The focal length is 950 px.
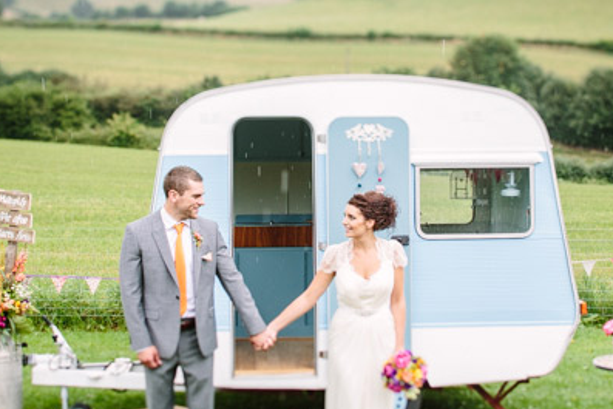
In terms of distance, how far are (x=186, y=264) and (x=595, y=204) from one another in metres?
17.8

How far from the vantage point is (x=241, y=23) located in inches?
1892

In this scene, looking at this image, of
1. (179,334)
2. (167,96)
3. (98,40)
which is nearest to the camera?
(179,334)

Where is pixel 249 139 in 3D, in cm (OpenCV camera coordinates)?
(-54, -61, 904)

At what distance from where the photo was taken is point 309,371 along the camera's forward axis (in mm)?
6943

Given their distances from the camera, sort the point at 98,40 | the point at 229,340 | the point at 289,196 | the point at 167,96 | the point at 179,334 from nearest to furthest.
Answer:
the point at 179,334 < the point at 229,340 < the point at 289,196 < the point at 167,96 < the point at 98,40

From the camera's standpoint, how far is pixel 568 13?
45.5 meters

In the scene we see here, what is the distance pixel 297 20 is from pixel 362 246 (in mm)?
44426

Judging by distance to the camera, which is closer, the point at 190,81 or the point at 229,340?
the point at 229,340

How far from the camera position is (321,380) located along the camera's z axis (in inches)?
268

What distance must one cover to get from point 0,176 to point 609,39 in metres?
26.8

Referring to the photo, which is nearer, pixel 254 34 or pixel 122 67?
pixel 122 67

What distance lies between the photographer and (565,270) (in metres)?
7.06

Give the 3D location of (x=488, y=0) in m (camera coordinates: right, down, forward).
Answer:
(9.57, -10.69, 50.04)

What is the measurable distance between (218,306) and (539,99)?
27.9 metres

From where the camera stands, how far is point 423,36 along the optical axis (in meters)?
42.3

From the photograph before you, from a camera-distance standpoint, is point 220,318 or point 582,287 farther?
point 582,287

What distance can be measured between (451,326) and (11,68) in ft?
97.4

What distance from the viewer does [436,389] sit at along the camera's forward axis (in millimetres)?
8335

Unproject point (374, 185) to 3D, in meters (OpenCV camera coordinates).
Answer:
(0.50, -0.14, 6.94)

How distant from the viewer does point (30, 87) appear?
3062cm

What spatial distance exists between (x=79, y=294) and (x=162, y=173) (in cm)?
593

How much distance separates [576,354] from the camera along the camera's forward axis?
403 inches
